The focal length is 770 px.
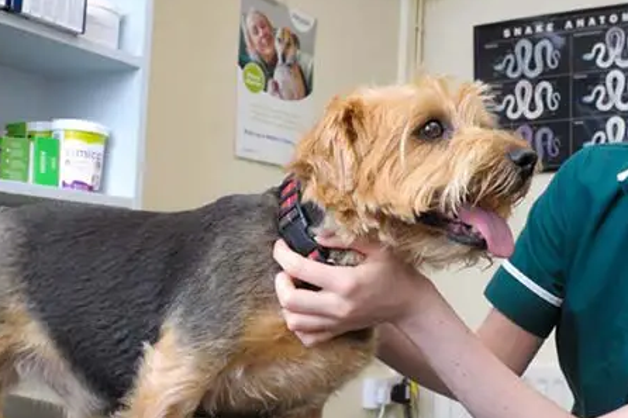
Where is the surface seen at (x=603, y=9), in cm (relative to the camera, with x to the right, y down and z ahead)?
(101, -70, 259)

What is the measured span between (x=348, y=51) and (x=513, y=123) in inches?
25.7

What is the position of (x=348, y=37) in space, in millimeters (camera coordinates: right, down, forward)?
(127, -611, 2768)

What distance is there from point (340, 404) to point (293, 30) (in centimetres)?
126

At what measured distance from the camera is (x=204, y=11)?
2.20 meters

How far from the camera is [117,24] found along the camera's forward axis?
1630 millimetres

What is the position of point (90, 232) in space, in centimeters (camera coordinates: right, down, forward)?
(-29, 3, 104)

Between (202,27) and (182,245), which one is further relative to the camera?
(202,27)

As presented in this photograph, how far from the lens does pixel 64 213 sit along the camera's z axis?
1091 mm

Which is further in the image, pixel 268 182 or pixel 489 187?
pixel 268 182

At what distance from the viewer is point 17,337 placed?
105 cm

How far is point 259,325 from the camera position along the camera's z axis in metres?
0.89

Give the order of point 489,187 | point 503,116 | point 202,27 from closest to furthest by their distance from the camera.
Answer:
point 489,187, point 202,27, point 503,116

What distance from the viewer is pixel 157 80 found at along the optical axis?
2061 millimetres

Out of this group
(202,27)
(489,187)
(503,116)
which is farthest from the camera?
(503,116)

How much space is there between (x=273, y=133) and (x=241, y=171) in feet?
0.61

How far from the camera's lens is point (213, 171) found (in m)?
2.22

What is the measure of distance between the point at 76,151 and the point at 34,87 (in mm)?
286

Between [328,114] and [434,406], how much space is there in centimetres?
203

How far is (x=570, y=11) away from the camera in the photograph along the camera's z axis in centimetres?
267

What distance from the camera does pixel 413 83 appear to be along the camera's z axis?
1.03 m

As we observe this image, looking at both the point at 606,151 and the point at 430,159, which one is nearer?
the point at 430,159

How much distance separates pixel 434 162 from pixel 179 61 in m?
1.36
